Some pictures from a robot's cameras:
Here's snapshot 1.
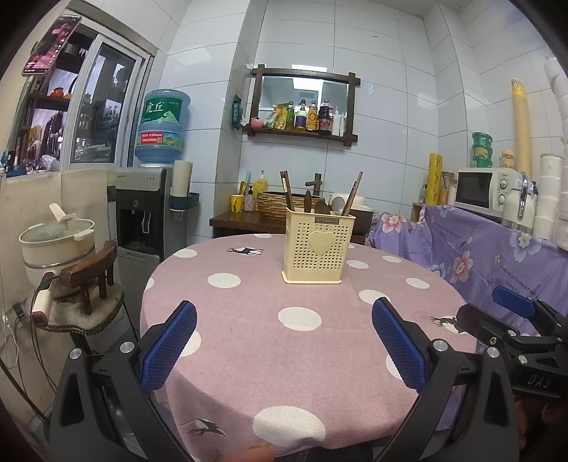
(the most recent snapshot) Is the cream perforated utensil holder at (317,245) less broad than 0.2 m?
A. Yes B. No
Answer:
A.
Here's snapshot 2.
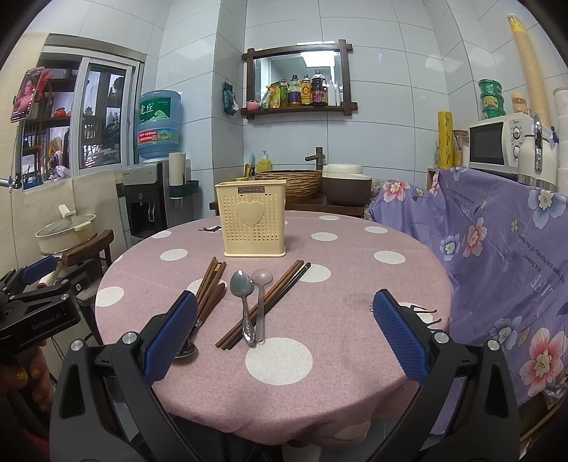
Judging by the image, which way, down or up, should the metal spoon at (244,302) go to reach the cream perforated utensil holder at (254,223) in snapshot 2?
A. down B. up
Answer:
B.
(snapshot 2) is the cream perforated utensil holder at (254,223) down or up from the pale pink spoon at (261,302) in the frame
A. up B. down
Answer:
A.
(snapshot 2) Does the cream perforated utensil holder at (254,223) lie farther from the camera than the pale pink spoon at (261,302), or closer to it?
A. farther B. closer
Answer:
A.
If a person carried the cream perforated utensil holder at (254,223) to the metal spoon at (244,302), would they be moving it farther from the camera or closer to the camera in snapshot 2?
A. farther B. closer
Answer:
B.
